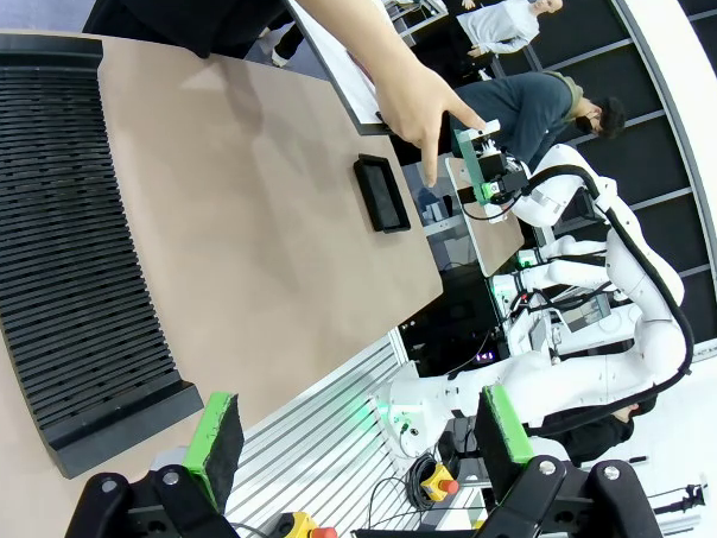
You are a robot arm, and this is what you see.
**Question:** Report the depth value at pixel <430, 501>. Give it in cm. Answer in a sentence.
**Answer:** The camera sees pixel <430, 501> at a depth of 106.7 cm.

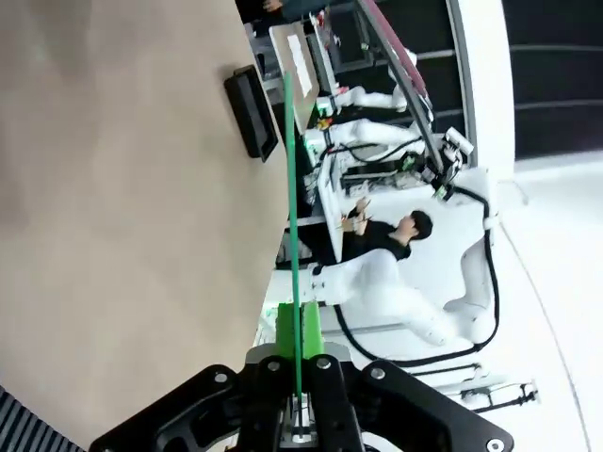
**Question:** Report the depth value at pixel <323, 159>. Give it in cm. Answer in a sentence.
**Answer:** The camera sees pixel <323, 159> at a depth of 205.0 cm.

